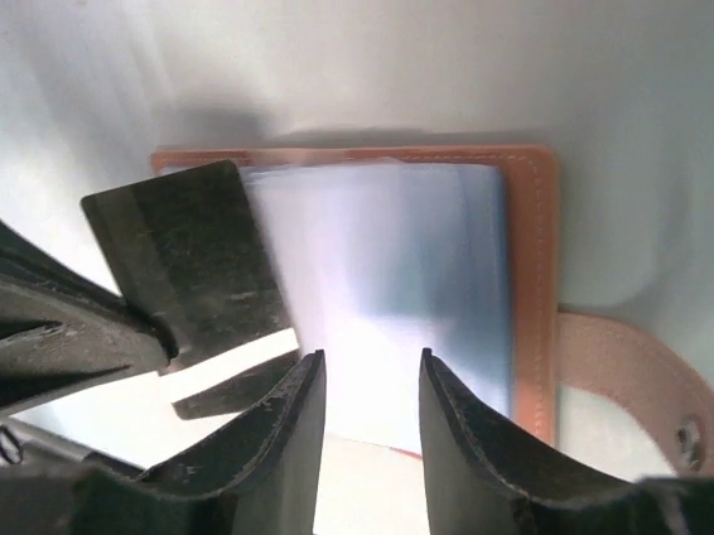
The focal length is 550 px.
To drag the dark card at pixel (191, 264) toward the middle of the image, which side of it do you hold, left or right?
right
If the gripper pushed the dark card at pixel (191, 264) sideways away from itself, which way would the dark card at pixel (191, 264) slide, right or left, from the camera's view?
left
